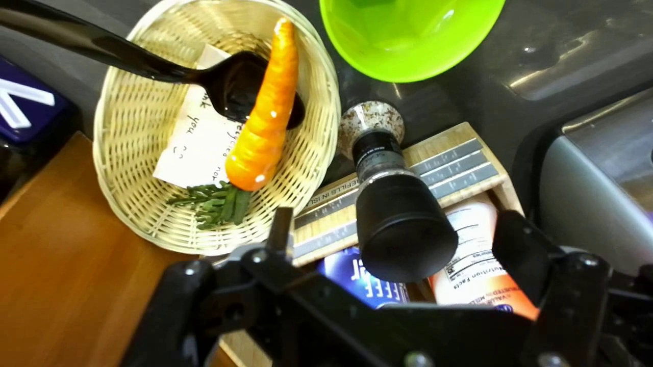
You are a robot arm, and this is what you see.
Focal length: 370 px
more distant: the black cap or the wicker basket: The wicker basket
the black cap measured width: 2.1 inches
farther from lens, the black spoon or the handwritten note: The handwritten note
